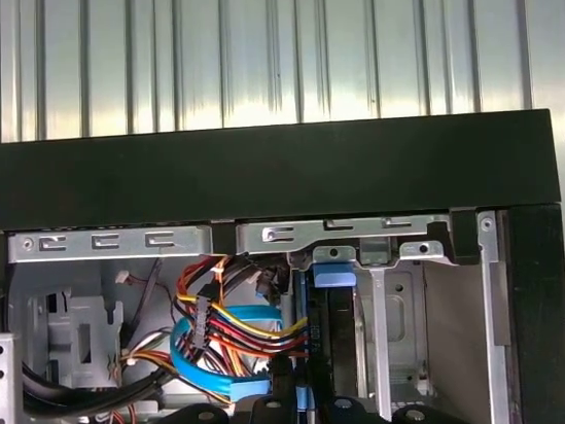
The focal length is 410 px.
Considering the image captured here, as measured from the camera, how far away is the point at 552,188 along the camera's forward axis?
15.1 cm

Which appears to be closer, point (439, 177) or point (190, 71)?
point (439, 177)

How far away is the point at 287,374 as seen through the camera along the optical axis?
5.18 inches

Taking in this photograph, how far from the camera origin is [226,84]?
1.106ft

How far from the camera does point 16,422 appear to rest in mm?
166

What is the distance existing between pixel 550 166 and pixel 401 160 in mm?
54

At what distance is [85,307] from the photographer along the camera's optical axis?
10.63 inches

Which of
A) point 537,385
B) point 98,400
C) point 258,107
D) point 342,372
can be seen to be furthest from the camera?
point 258,107

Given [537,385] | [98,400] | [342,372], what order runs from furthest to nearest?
[98,400] > [342,372] > [537,385]

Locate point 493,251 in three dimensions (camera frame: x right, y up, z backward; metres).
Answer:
(0.081, -0.015, -0.157)

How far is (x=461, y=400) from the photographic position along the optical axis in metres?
0.249

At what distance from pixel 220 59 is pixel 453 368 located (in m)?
0.289

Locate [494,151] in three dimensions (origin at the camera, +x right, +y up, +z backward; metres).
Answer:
(0.079, 0.022, -0.153)

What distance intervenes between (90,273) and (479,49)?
354 mm

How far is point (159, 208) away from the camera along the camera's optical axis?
0.157 meters

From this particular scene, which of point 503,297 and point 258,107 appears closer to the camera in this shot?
point 503,297

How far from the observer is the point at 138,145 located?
0.158 m

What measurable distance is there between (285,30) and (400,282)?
0.225m

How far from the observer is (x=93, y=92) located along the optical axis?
339 millimetres

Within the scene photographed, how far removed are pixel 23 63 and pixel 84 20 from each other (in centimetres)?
6.5

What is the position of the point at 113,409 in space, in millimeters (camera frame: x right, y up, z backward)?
(-105, -123, -248)

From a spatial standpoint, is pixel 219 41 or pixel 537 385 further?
pixel 219 41

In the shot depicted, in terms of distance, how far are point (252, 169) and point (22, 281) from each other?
6.11 inches
